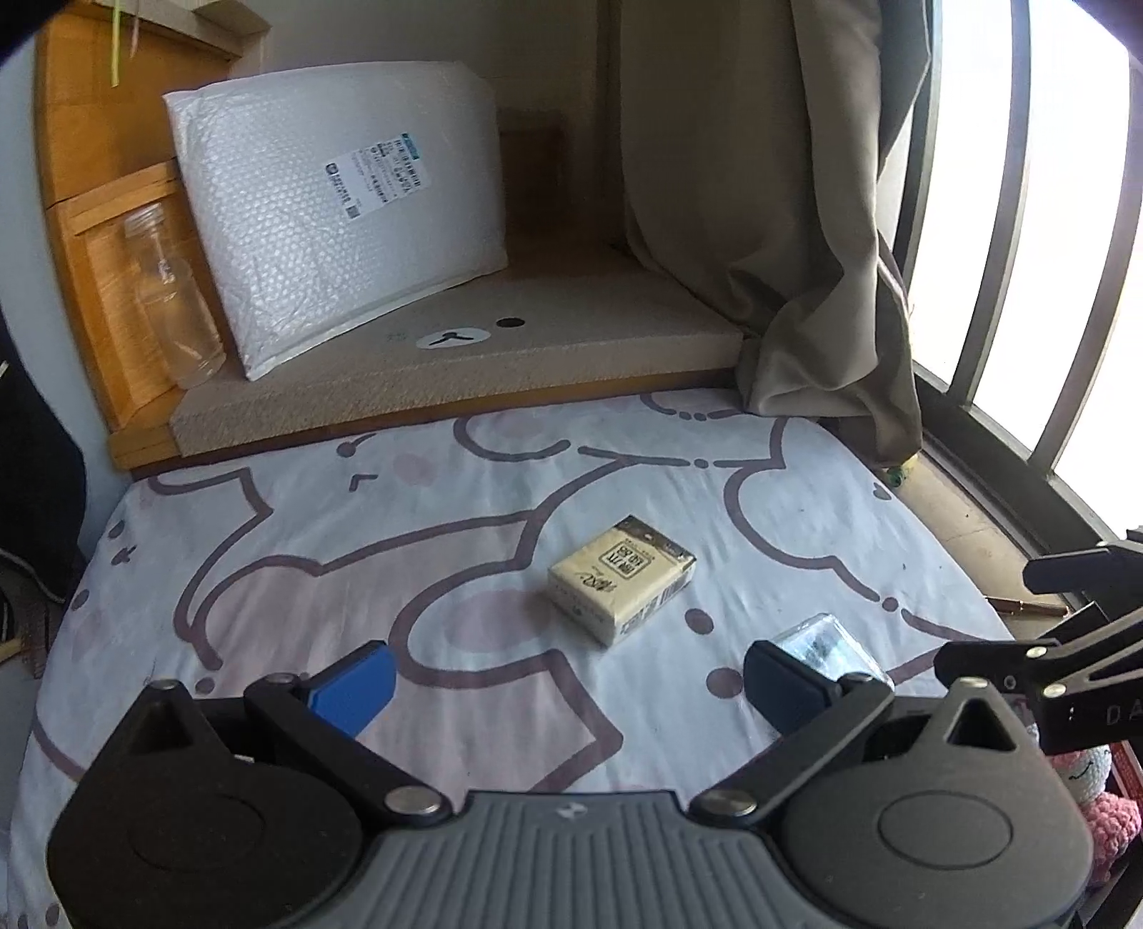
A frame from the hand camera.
Tell me how wide the tissue pack is. Tell me briefly. Roughly 0.077 m.
What's the z-distance of the tissue pack from the camera? Tell me briefly. Close to 0.295 m.
